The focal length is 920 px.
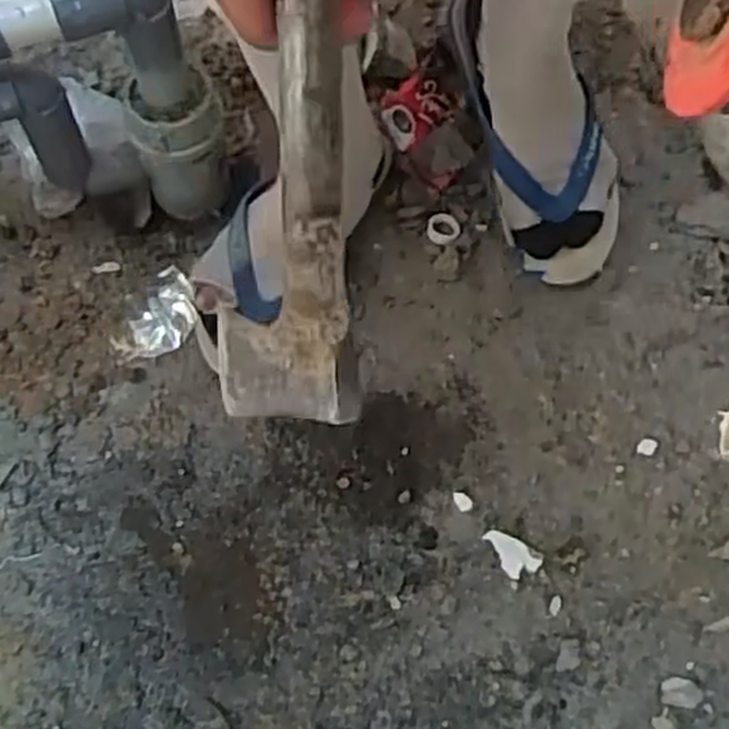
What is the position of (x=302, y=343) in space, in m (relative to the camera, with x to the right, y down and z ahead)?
(-0.024, -0.008, 0.350)

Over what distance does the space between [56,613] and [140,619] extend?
64 mm

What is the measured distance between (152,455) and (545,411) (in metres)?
0.31

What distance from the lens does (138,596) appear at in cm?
67.1

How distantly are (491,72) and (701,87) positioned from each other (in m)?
0.37

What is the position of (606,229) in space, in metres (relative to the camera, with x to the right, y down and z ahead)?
(0.194, -0.108, 0.756)

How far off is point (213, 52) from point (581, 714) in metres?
0.65

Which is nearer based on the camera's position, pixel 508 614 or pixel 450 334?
pixel 508 614

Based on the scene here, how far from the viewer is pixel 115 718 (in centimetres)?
63.8

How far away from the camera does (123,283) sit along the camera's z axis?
0.77 metres

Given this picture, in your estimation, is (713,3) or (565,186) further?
(565,186)

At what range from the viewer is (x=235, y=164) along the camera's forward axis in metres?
0.81

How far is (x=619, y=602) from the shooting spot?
66.9cm

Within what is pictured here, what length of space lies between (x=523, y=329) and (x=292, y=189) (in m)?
0.44

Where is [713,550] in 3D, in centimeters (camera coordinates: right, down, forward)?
(25.6, 13.7, 67.8)

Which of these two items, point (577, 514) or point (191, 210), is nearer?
point (577, 514)

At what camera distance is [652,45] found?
2.803 ft

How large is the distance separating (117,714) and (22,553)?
14.4 centimetres

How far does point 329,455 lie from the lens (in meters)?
0.71

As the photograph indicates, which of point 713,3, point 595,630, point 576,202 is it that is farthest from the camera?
point 576,202

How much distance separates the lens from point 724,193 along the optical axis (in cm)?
77.7

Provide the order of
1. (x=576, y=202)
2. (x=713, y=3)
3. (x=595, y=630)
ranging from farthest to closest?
1. (x=576, y=202)
2. (x=595, y=630)
3. (x=713, y=3)

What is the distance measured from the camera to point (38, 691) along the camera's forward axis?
0.64 meters
